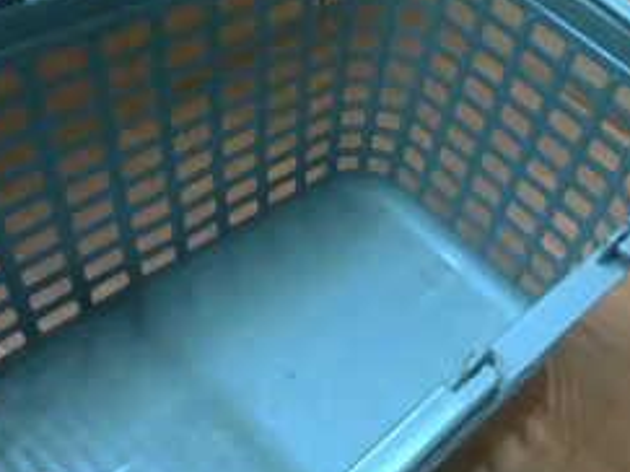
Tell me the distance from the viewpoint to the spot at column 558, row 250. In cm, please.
about 59.6 cm

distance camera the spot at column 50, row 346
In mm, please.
about 586 mm

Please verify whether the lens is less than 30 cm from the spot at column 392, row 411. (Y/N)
N

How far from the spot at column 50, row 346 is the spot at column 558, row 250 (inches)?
about 13.6 in

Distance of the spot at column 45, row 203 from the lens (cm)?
about 52.0 cm

